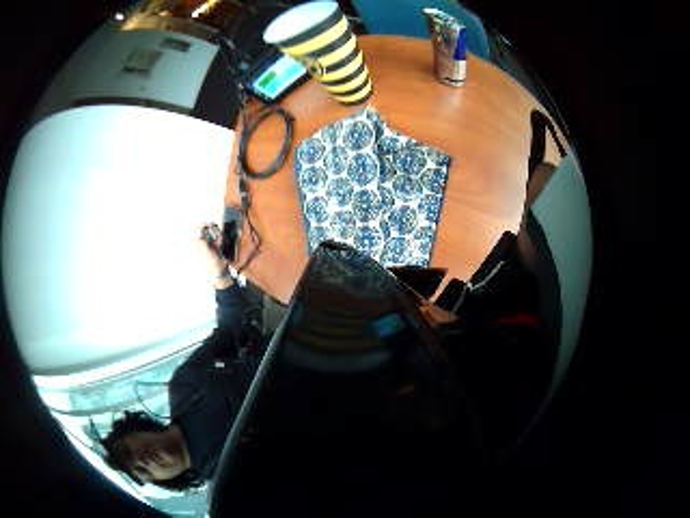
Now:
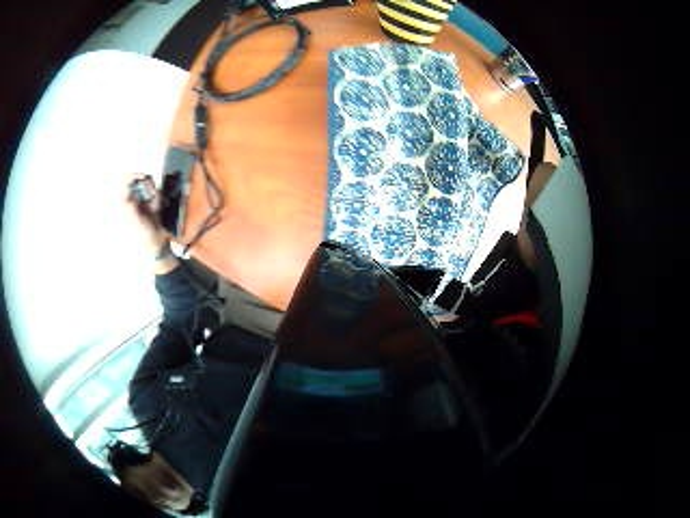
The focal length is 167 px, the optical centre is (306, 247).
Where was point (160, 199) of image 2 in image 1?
[222, 238]
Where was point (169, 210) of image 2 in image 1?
[229, 246]
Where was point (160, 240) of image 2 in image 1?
[222, 265]
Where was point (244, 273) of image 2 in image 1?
[274, 284]
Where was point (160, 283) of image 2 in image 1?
[219, 295]
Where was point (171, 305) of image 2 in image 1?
[225, 313]
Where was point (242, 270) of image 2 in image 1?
[273, 283]
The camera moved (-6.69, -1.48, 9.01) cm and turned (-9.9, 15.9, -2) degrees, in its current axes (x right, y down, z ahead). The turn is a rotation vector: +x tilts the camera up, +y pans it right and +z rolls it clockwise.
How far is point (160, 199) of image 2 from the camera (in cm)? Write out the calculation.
Match in image 1: (222, 238)
Lens distortion: too large to triangulate
Depth by eye ≈ 18.9 cm
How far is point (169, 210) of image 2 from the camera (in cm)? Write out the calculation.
Match in image 1: (229, 246)
Lens distortion: too large to triangulate
Depth by eye ≈ 19.1 cm
